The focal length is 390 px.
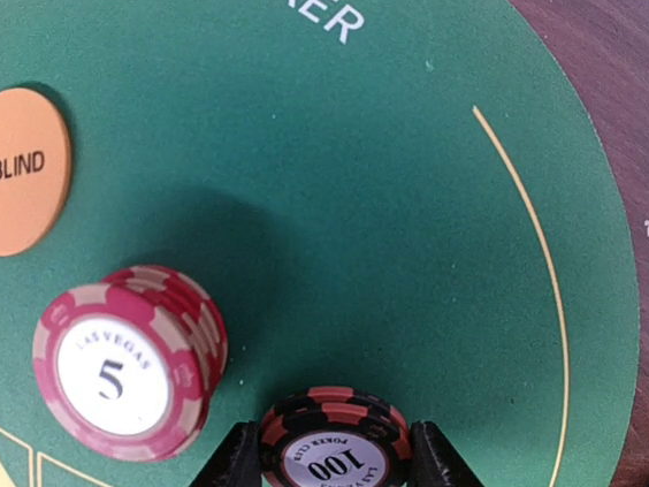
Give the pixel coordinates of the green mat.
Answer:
[357, 192]

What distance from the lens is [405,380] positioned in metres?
0.102

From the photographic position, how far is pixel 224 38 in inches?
3.63

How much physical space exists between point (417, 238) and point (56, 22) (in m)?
0.126

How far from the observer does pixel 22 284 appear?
0.090m

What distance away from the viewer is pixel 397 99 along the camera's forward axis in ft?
0.319

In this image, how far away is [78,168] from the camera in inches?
3.55

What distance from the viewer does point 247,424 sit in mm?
91

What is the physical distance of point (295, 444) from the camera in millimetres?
85

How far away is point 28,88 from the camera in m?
0.087

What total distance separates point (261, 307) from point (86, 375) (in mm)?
46

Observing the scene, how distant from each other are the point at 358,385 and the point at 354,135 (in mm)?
66

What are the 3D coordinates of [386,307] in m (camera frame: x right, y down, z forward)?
(0.016, 0.017, 0.100)

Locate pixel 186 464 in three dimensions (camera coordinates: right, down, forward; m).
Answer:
(-0.041, 0.065, 0.098)

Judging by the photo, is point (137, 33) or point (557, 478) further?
point (557, 478)

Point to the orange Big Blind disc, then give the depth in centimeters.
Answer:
(12, 172), 8.6 centimeters

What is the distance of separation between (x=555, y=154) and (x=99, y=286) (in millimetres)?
124
